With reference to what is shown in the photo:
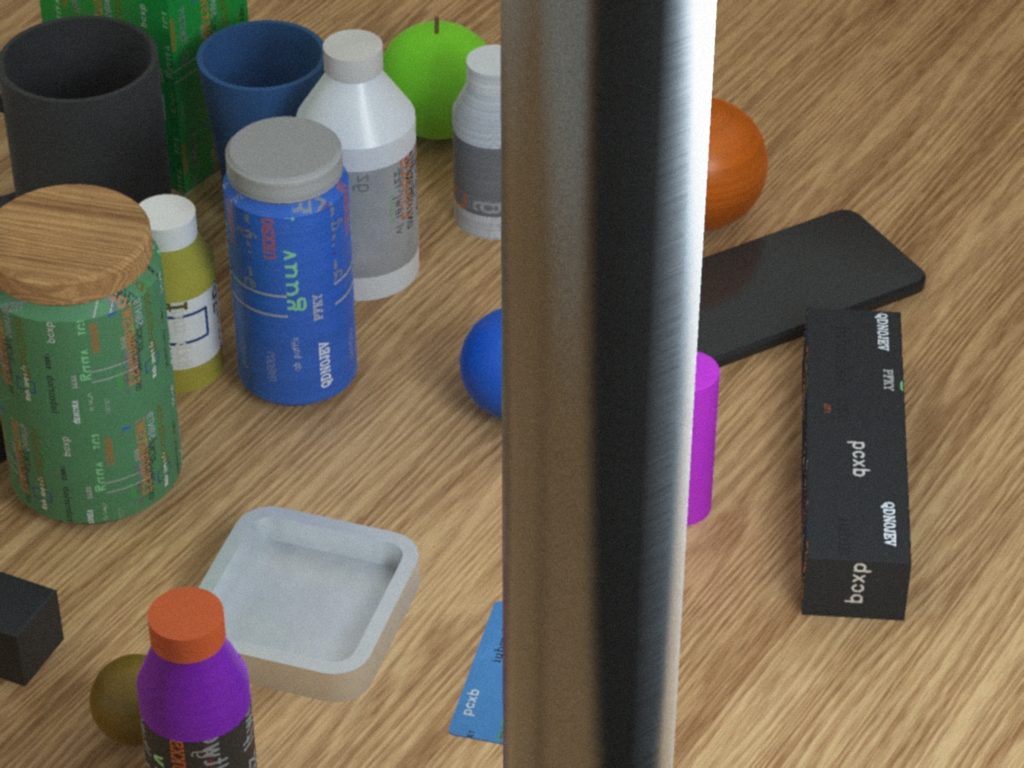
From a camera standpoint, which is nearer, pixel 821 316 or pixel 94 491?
pixel 94 491

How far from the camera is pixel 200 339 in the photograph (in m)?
1.334

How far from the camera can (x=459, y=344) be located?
138.0 cm

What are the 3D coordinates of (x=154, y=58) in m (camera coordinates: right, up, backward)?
(-0.185, 0.169, -1.385)

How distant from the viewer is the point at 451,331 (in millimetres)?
1388

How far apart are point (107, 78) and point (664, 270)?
893 millimetres

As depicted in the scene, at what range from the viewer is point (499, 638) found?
1.215 metres

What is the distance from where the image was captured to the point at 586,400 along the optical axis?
2.004ft

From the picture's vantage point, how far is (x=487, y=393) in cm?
130.4

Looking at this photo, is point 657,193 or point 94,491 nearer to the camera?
point 657,193

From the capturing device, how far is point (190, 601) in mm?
1059

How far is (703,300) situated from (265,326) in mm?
239

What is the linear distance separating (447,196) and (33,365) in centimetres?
34.1

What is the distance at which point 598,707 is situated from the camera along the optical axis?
675 millimetres

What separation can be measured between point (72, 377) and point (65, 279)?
52 mm

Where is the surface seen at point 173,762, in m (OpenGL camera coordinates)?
(-0.137, -0.153, -1.077)

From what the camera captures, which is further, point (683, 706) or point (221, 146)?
point (221, 146)
